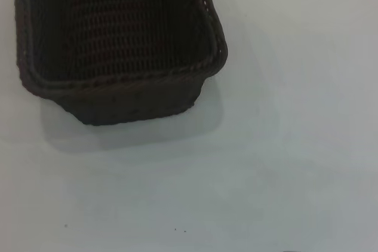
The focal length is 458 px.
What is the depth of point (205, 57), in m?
0.466
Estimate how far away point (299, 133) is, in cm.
53.3
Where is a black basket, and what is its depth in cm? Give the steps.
Location: (114, 85)
Endpoints: (17, 56), (227, 56)
Apparent size = 227 − 17 = 210 px
Physical size ≈ 19.9 cm
Distance from the camera = focal length × physical size / apparent size = 458 × 19.9 / 210 = 43.4 cm
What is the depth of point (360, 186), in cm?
50.2
